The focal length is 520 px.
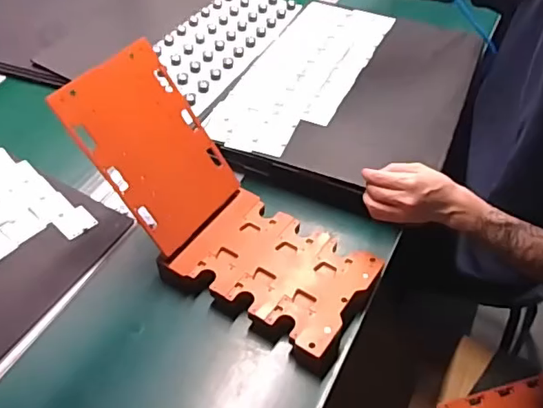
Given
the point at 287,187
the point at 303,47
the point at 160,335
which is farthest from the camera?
the point at 303,47

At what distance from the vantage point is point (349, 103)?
874 millimetres

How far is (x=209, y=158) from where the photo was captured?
717 mm

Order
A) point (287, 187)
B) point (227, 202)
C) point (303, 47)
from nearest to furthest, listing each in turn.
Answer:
point (227, 202)
point (287, 187)
point (303, 47)

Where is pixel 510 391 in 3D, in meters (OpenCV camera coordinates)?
(0.424, 0.333, 0.908)

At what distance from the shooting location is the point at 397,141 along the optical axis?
813 millimetres

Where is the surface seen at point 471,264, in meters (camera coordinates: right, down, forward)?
(0.359, 0.110, 0.936)

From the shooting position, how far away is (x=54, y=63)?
3.243 feet

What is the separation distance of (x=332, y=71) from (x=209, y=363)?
55.9cm

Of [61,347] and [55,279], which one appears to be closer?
[61,347]

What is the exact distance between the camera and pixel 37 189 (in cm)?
77.3

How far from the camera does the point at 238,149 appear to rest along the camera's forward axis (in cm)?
80.0

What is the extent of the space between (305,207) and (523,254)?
12.35 inches

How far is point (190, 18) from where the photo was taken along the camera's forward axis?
111.5cm

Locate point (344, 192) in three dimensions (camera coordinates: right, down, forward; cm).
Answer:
(11.1, -1.7, 79.3)

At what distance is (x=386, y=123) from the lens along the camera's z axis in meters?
0.84

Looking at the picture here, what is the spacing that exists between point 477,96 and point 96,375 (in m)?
0.77

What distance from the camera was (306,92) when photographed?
0.89 meters

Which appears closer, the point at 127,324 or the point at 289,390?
the point at 289,390

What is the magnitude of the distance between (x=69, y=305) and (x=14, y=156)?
0.28m

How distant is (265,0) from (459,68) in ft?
1.55

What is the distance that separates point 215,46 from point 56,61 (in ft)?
0.97

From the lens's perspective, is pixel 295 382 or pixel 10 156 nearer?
pixel 295 382
